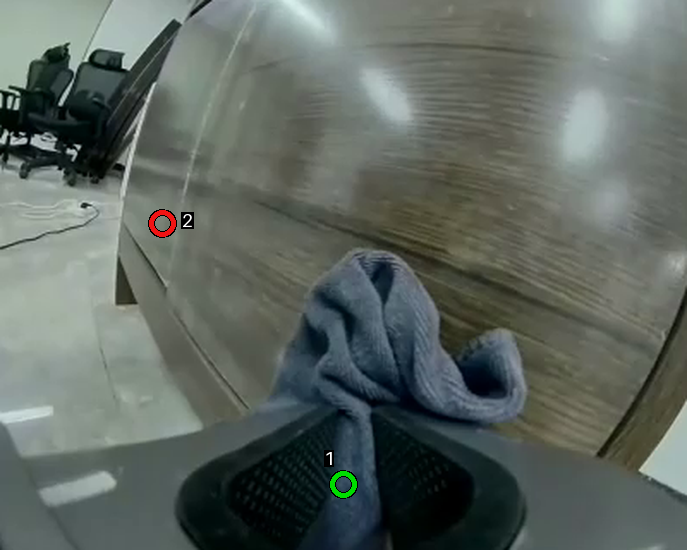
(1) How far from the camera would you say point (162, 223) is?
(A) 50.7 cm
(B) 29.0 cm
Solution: B
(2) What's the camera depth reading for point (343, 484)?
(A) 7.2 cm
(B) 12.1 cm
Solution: A
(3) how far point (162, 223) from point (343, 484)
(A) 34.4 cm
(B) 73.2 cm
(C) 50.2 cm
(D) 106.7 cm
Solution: A
